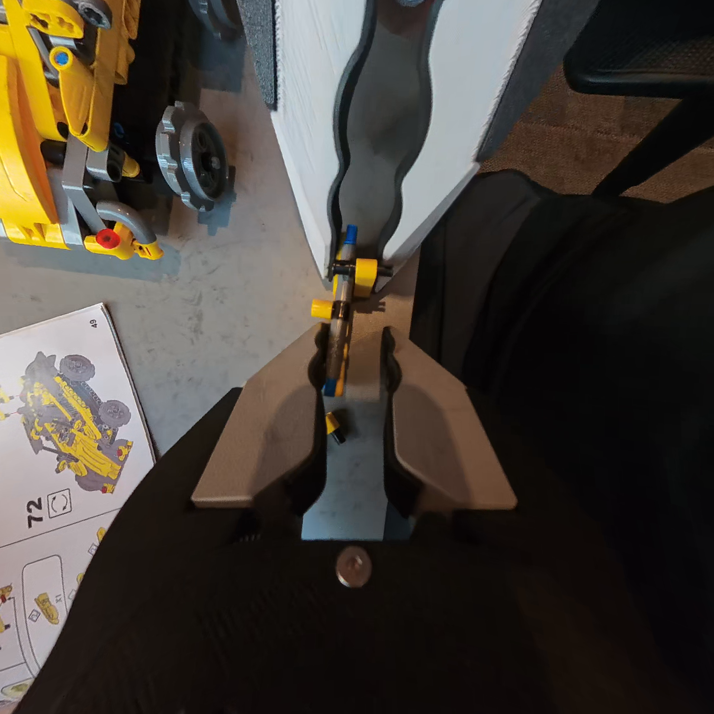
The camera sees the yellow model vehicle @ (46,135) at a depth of 4.4 in.
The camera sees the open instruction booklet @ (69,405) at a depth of 6.0 in.
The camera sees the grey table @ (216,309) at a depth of 6.1 in.
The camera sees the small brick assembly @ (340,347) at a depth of 4.8 in.
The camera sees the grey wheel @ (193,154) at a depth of 4.7 in.
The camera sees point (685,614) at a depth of 5.1 in.
